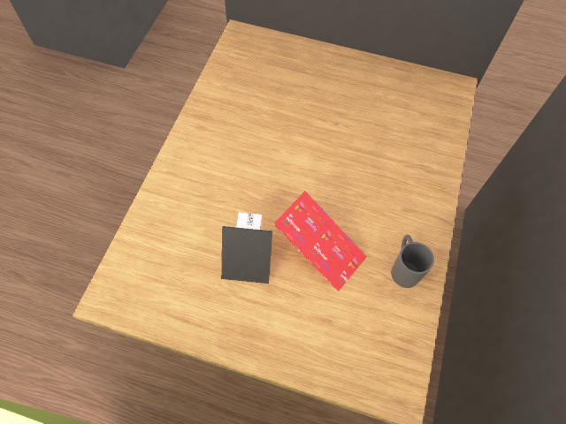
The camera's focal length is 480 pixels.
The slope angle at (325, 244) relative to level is 26 degrees.
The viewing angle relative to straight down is 28 degrees.
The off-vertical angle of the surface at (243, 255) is 34 degrees.
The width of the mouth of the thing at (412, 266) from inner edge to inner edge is 2.6 in.
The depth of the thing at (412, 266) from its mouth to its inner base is 3.7 in.
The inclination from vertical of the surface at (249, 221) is 90 degrees.
